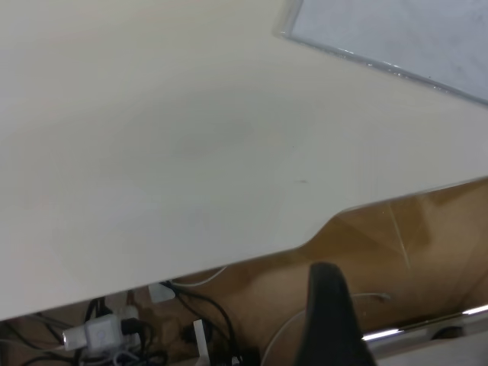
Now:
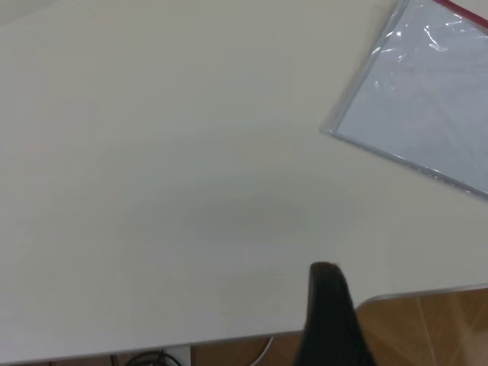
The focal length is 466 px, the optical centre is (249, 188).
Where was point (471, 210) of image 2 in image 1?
[437, 107]
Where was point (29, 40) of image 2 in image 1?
out of view
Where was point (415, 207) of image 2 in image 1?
[379, 111]
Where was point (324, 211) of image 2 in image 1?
[285, 126]
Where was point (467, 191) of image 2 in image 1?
[433, 87]
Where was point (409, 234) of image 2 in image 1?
[374, 141]
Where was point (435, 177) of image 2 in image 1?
[399, 74]
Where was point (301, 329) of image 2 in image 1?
on the gripper
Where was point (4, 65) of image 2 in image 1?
out of view
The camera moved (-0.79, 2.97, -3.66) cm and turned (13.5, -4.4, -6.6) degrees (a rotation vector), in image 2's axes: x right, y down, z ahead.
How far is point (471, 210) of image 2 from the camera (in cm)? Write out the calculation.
Same point in image 1: (437, 107)
Lens distortion: small
Corrected for the turn = (437, 107) rotated by (-13.5, 4.4, 6.6) degrees = (480, 241)
Disparity in y = 241 - 210 = 31 px
Pixels from centre = 241 - 188 = 53 px
Depth = (focal length * move down - pixels from centre * move ahead) / disparity = (466 * 2.97 - 53 * (-3.66)) / 31 = (1384.02 - (-193.98)) / 31 = 1578 / 31 = 50.9 cm
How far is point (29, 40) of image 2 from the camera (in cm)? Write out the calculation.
Same point in image 1: out of view, so can't triangulate
Estimated depth ~ 61.0 cm
